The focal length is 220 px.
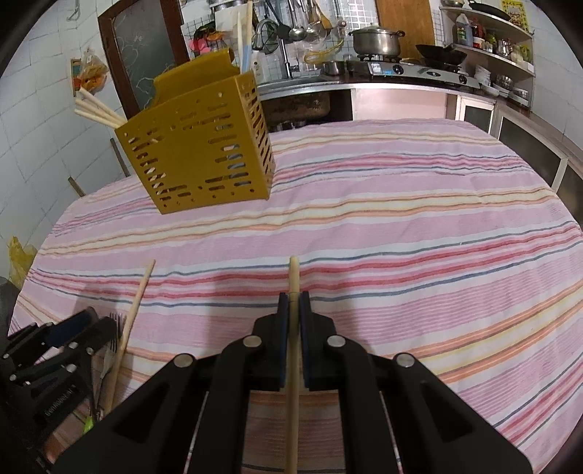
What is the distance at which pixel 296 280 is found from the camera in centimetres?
13.5

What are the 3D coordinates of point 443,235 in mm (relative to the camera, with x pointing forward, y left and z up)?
(153, -123, 3)

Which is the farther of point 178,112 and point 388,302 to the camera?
point 178,112

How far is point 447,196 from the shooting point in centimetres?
18.1

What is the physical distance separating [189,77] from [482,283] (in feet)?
1.149

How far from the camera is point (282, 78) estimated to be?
109.2 cm

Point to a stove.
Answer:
(411, 69)

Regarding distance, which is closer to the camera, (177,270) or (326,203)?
(177,270)

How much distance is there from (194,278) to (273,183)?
13.6cm

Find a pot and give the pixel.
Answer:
(375, 40)

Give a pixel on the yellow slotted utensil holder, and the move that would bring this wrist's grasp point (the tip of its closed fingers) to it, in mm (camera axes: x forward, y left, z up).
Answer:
[196,146], offset (62, 94, 127)

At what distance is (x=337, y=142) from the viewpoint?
280 millimetres

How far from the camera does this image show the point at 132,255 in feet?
0.679

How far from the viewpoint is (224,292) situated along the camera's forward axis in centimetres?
15.6

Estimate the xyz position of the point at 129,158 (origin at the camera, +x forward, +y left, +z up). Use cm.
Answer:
(19.5, 18.7, 9.3)

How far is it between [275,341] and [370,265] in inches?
3.78

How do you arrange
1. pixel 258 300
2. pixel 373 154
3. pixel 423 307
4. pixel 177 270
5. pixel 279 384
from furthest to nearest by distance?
1. pixel 373 154
2. pixel 177 270
3. pixel 258 300
4. pixel 423 307
5. pixel 279 384

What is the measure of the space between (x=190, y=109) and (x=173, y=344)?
7.62 inches

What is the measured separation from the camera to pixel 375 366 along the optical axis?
0.216 ft

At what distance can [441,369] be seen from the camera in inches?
3.58
